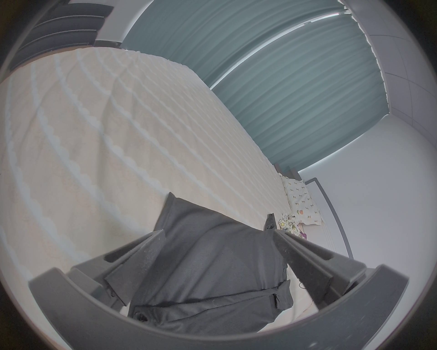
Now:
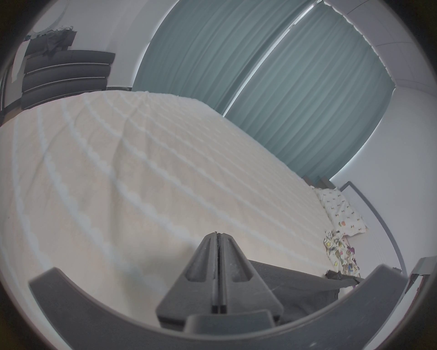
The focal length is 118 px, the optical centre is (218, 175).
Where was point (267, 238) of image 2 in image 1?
[226, 203]
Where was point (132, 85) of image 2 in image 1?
[122, 41]
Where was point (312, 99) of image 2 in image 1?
[301, 95]
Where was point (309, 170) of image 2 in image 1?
[281, 159]
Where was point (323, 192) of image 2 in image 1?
[289, 181]
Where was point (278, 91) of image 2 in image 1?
[271, 78]
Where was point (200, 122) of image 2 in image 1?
[185, 91]
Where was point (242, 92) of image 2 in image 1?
[235, 70]
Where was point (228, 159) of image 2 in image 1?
[205, 131]
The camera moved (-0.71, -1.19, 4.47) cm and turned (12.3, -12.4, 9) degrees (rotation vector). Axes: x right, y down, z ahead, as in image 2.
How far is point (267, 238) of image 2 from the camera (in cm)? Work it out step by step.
Same point in image 1: (226, 203)
Lens distortion: too large to triangulate
Depth by eye: about 24.6 cm
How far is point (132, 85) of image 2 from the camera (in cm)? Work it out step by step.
Same point in image 1: (122, 41)
Lens distortion: too large to triangulate
Depth by eye: about 146.8 cm
